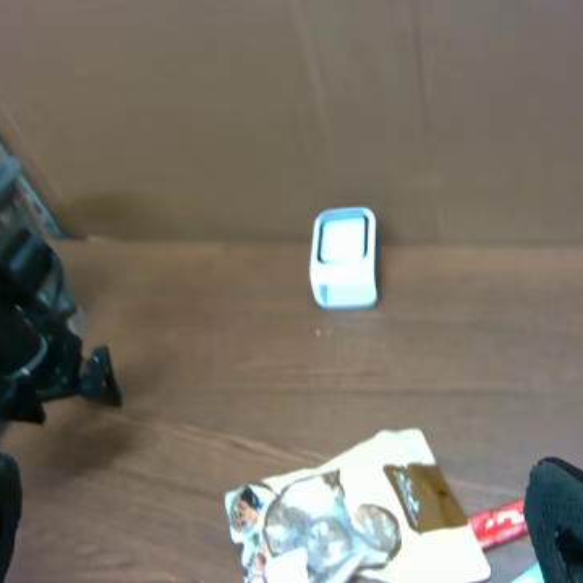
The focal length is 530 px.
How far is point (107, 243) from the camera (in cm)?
110.2
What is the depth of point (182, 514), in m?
0.587
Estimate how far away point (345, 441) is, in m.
0.598
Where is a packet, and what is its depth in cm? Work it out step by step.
Location: (337, 520)
Edges: (225, 506), (459, 506)
Size in pixels = 459 - 225 = 234 px
Physical size ≈ 22.9 cm
Depth = focal length × physical size / size in pixels = 530 × 22.9 / 234 = 51.9 cm
